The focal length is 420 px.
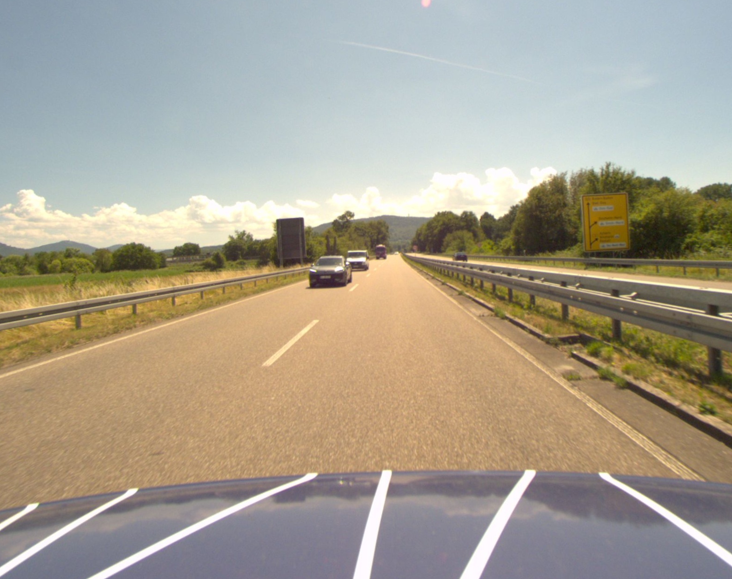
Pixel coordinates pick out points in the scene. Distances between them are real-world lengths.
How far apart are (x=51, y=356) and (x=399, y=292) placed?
13.2m

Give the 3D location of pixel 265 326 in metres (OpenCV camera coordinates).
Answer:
(-2.39, 0.88, 10.52)

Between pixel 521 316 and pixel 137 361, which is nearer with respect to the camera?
pixel 137 361

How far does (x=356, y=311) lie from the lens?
1247 cm

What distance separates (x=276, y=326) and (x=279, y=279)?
53.4 ft

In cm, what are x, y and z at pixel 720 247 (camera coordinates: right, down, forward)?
(2170, -257, 2460)

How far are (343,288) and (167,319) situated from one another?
970cm

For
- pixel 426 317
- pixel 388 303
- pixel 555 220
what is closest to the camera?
pixel 426 317

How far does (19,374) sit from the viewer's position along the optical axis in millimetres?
6996

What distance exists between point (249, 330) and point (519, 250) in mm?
50725

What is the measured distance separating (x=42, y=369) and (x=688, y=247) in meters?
32.5

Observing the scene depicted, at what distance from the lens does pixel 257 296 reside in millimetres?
18440

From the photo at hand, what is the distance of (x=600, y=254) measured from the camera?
2951cm

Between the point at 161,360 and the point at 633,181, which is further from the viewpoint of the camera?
the point at 633,181

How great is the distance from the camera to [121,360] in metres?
7.65

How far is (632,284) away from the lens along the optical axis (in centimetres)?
1886

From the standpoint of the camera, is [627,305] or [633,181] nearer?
[627,305]

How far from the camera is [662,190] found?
41.2 meters

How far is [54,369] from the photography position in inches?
283

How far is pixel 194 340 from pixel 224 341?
735 millimetres

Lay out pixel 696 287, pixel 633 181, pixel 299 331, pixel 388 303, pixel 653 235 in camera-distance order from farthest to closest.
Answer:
1. pixel 633 181
2. pixel 653 235
3. pixel 696 287
4. pixel 388 303
5. pixel 299 331

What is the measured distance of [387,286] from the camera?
2100cm

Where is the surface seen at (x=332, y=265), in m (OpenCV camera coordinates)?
(-1.64, -1.25, 22.09)
